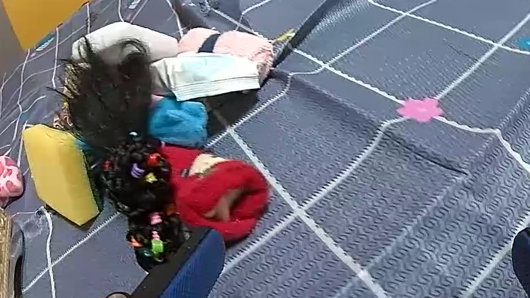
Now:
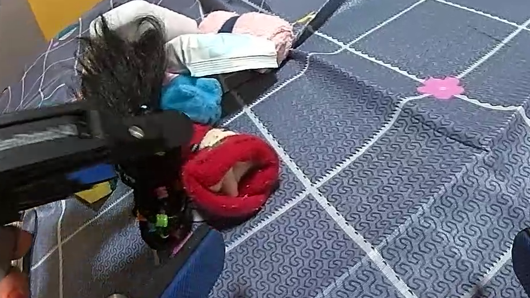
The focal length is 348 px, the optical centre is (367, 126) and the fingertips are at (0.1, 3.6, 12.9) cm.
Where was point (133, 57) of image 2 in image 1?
[119, 81]
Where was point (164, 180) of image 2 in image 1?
[157, 205]
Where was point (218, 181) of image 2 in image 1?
[212, 208]
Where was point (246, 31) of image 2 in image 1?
[227, 51]
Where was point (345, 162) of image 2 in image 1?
[330, 184]
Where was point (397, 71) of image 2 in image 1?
[377, 91]
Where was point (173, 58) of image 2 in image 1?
[158, 81]
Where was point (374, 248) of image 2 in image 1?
[363, 269]
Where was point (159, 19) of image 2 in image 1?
[143, 43]
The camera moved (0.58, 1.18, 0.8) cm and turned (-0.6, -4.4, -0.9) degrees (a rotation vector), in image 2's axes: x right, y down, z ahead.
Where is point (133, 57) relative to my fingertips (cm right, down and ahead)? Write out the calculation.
In image 1: (119, 81)
Lens distortion: too large to triangulate
Estimated depth ≈ 17.6 cm
Right of the camera ≈ -14.4 cm
Down from the camera ≈ -4.2 cm
From the fingertips = (right, down, depth) - fingertips = (-14.4, -4.2, 17.6) - (0.1, 3.6, 12.9) = (-14.5, -7.8, 4.7) cm
Between the fingers? no
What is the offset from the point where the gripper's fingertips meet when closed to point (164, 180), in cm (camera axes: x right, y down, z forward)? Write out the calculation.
In image 1: (157, 205)
Lens distortion: too large to triangulate
Estimated depth ≈ 16.1 cm
Right of the camera ≈ -10.8 cm
Down from the camera ≈ 2.9 cm
From the fingertips = (right, down, depth) - fingertips = (-10.8, 2.9, 16.1) - (0.1, 3.6, 12.9) = (-10.9, -0.7, 3.2) cm
Between the fingers? no
